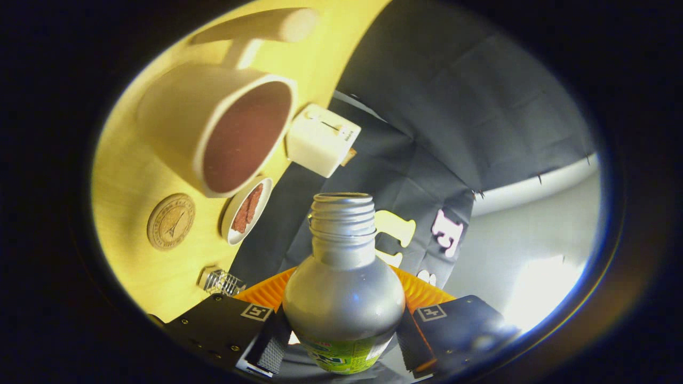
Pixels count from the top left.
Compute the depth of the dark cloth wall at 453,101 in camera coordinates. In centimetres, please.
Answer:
59.3
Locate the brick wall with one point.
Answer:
Not in the image
